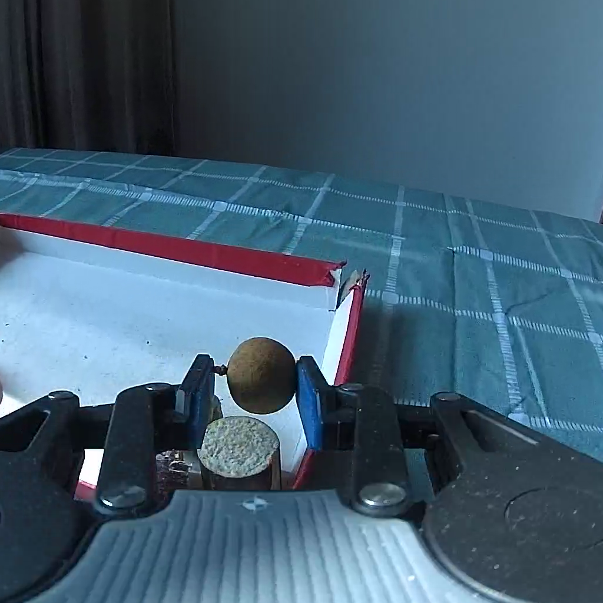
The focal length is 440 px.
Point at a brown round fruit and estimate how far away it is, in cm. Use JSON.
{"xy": [261, 374], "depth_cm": 12.9}
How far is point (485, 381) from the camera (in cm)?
23.4
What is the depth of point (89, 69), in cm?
103.0
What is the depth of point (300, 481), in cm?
15.2
